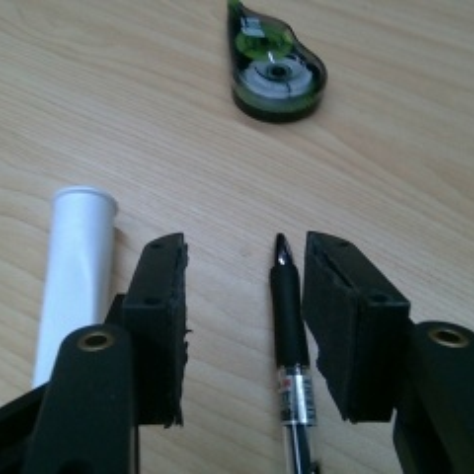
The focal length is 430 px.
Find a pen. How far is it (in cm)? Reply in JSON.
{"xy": [297, 413], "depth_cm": 14.0}
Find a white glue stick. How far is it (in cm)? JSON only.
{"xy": [78, 285], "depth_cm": 15.0}
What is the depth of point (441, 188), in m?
0.20
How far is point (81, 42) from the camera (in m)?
0.25
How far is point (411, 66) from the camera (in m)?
0.24
